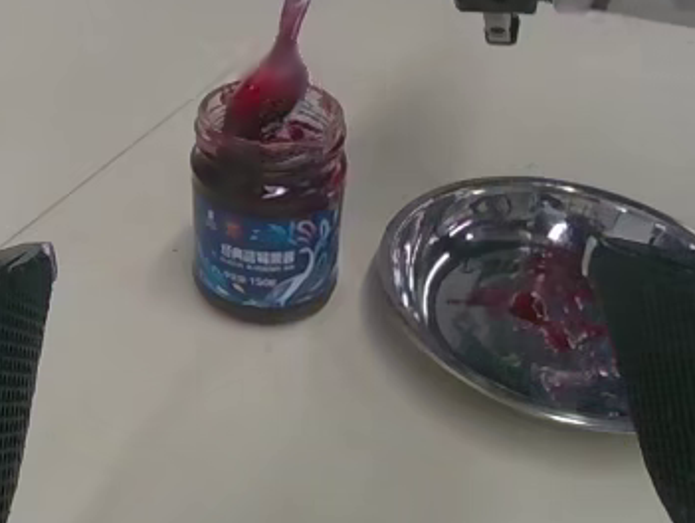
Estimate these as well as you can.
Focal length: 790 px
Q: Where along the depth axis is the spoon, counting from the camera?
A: Roughly 26.9 centimeters from the viewpoint.
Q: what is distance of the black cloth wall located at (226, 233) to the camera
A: I'd need a view that shows the black cloth wall, and this one doesn't.
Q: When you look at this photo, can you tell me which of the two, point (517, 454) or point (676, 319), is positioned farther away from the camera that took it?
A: Probably point (517, 454).
